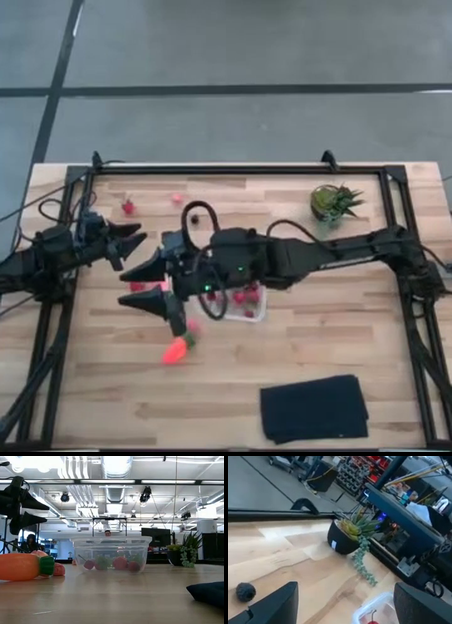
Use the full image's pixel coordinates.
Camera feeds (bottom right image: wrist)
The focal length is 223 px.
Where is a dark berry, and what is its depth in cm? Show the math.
Pixel: (246, 591)
Endpoints: (246, 582), (246, 603)
Span in the image = 603 - 582 = 21 px
Physical span ≈ 2.6 cm
Distance = focal length * physical span / span in the image = 223 * 2.6 / 21 = 27.6 cm
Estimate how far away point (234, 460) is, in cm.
290.2
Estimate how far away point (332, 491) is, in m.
4.07
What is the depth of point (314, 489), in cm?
370.4
